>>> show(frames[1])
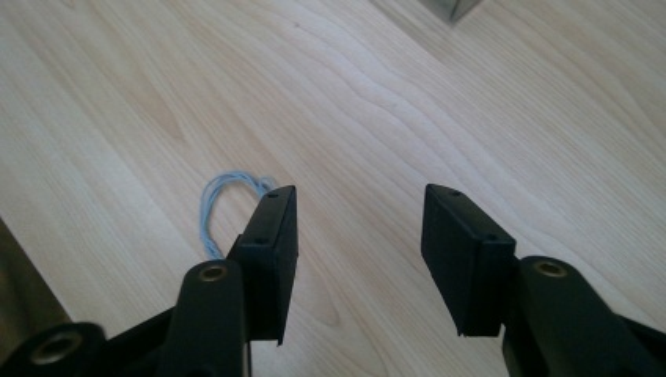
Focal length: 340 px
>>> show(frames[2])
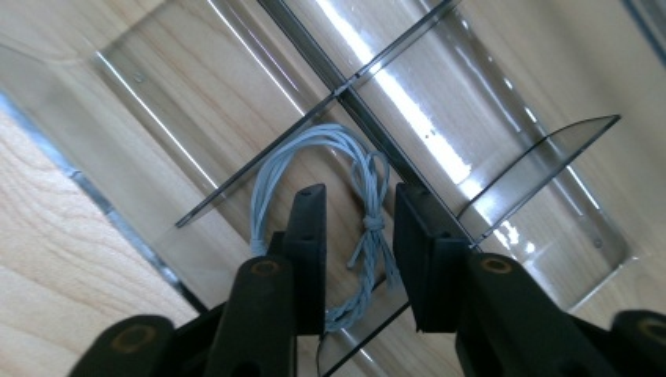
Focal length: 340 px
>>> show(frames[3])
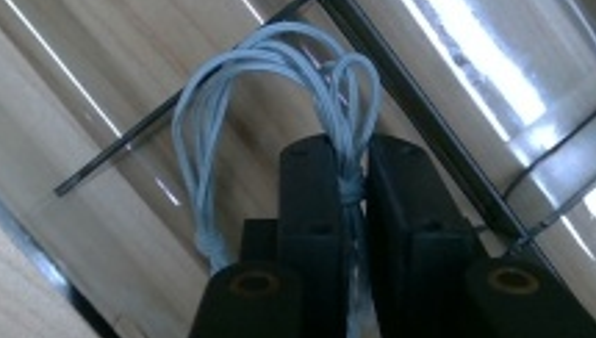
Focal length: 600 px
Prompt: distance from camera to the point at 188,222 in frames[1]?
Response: The depth is 8.4 in.

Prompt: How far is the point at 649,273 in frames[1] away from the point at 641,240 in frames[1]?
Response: I get 0.7 in.

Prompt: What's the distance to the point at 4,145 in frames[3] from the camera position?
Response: 4.9 in, roughly.

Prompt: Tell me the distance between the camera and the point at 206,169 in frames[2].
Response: 4.5 in or so.

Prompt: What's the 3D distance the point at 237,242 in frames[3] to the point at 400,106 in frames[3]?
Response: 1.8 in or so.

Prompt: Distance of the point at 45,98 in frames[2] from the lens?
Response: The point at 45,98 in frames[2] sits about 4.3 in away.

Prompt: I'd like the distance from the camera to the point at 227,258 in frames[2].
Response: Estimated at 4.6 in.

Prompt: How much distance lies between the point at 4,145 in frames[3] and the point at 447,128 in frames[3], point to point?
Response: Roughly 3.7 in.

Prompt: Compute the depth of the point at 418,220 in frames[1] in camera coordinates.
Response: Approximately 8.1 in.

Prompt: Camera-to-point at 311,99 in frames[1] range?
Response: About 8.9 in from the camera.

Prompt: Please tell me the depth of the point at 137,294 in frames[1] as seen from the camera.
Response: Looks like 8.0 in.

